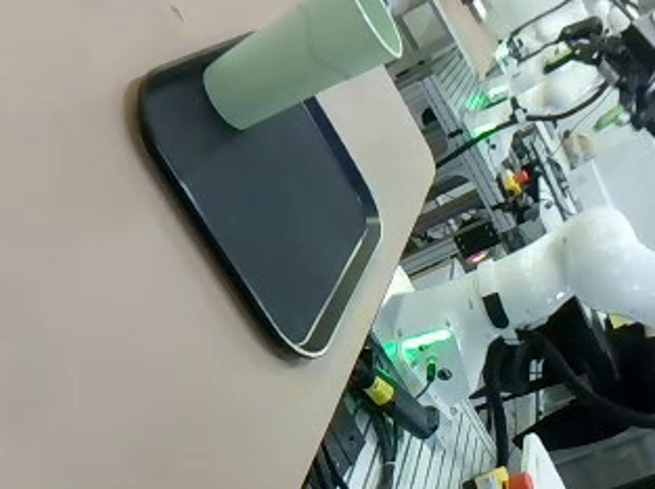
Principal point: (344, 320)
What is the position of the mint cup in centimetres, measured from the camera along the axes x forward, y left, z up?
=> (55.6, 0.3, 21.5)
